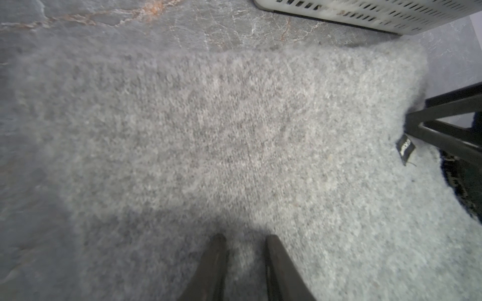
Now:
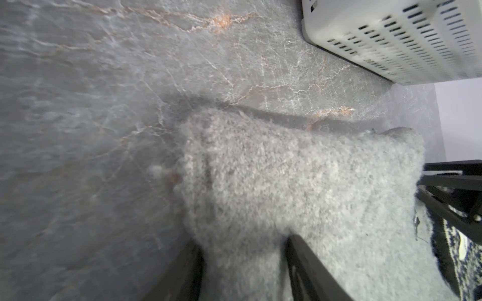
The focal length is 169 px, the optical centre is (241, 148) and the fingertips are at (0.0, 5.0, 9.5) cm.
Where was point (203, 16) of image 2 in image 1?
[131, 8]
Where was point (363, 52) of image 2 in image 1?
[329, 4]
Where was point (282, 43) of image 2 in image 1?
[229, 15]
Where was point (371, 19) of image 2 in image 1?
out of view
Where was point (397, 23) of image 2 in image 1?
out of view
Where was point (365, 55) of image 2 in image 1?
[334, 6]
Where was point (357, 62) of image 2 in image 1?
[332, 19]
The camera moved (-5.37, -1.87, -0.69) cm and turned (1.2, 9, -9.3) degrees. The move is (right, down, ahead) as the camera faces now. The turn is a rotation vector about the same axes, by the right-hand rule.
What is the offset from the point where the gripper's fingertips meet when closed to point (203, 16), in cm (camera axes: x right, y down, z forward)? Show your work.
Match in image 1: (131, 8)
Lens distortion: small
With the camera's turn undone = (131, 8) rotated by (-1.2, -9, 9.3) degrees = (119, -21)
Disparity in x = 119 − 203 = -84 px
Pixels from centre = 119 − 241 = -122 px
Depth = (focal length × move right − pixels from centre × move ahead) ÷ disparity = (169 × (-5.37) − (-122) × (-0.69)) ÷ (-84) = (-907.53 − 84.18) ÷ (-84) = -991.71 ÷ (-84) = 11.8 cm
Right of the camera ≈ -2.7 cm
Down from the camera ≈ -8.7 cm
Offset = (right, down, depth) − fingertips = (-2.7, -8.7, 11.8) − (0.0, 5.0, 9.5) = (-2.7, -13.7, 2.3) cm
Is that point where the fingertips would close? no
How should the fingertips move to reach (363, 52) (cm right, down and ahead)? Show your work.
Match in image 1: (329, 4)
Lens distortion: small
With the camera's turn undone = (329, 4) rotated by (-1.2, -9, 9.3) degrees = (316, 33)
Disparity in x = 316 − 363 = -47 px
Pixels from centre = 316 − 241 = 75 px
Depth = (focal length × move right − pixels from centre × move ahead) ÷ disparity = (169 × (-5.37) − 75 × (-0.69)) ÷ (-47) = (-907.53 − (-51.75)) ÷ (-47) = -855.78 ÷ (-47) = 18.2 cm
Right of the camera ≈ 13.1 cm
Down from the camera ≈ -9.7 cm
Offset = (right, down, depth) − fingertips = (13.1, -9.7, 18.2) − (0.0, 5.0, 9.5) = (13.1, -14.7, 8.7) cm
Is that point where the fingertips would close? no
